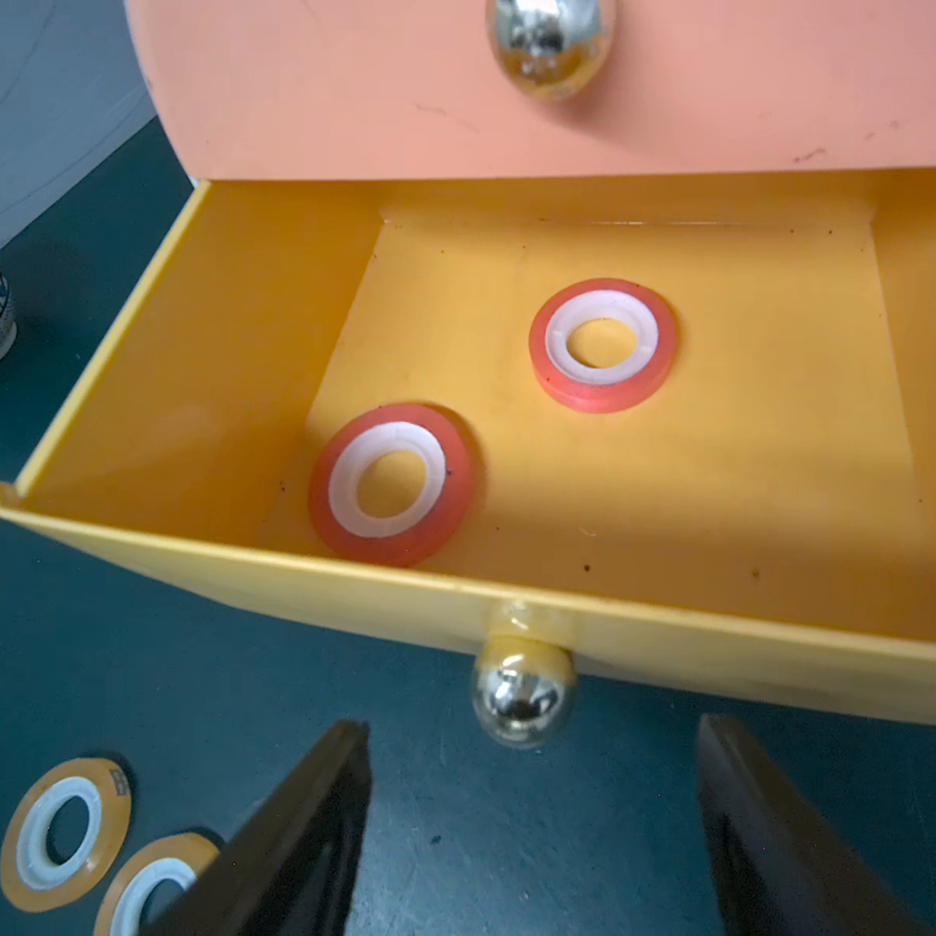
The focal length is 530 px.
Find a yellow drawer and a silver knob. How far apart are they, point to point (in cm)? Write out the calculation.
Yellow drawer: at (912, 512), depth ~ 16.2 cm
Silver knob: at (522, 671), depth ~ 10.8 cm
Difference across the image ~ 12.4 cm
Depth difference = 16.2 - 10.8 = 5.4 cm
Distance = sqrt(difference across the image**2 + depth difference**2) = sqrt(12.4**2 + 5.4**2) = 13.5 cm
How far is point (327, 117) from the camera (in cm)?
11.9
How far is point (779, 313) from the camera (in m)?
0.19
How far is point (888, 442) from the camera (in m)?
0.17
